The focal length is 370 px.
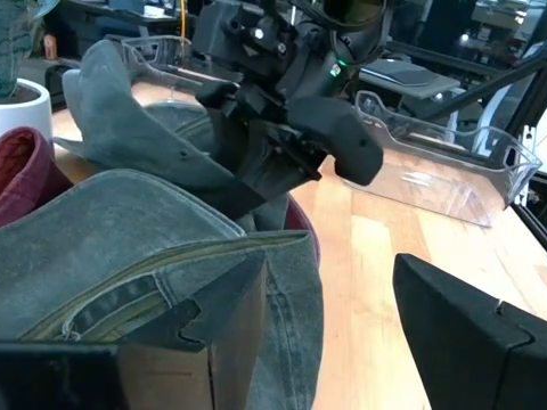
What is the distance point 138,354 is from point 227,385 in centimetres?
3.7

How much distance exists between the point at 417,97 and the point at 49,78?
837mm

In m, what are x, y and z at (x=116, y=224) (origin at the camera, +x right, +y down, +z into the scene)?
(-0.080, 0.010, 0.192)

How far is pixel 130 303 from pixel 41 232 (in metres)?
0.080

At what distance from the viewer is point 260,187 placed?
24.4 cm

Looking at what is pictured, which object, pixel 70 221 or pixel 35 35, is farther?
pixel 35 35

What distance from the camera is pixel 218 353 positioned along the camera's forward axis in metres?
0.065

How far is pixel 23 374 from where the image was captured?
0.119 ft

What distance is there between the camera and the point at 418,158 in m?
0.474

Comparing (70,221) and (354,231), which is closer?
(70,221)

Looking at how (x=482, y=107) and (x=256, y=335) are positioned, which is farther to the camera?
(x=482, y=107)

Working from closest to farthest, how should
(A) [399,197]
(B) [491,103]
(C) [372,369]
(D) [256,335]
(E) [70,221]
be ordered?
1. (D) [256,335]
2. (E) [70,221]
3. (C) [372,369]
4. (A) [399,197]
5. (B) [491,103]

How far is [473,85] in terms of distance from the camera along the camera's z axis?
68.2 centimetres

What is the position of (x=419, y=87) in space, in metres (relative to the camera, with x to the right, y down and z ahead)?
(0.417, -0.335, 1.031)

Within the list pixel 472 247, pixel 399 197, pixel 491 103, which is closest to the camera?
pixel 472 247

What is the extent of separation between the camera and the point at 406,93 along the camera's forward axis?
98.8 cm

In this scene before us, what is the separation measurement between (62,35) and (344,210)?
3847mm

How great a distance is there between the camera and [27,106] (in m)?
0.356

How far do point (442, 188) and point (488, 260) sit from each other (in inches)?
4.36

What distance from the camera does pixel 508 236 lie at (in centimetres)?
49.8

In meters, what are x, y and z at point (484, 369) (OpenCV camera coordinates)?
(0.036, 0.028, 0.061)

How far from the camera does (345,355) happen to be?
265 mm
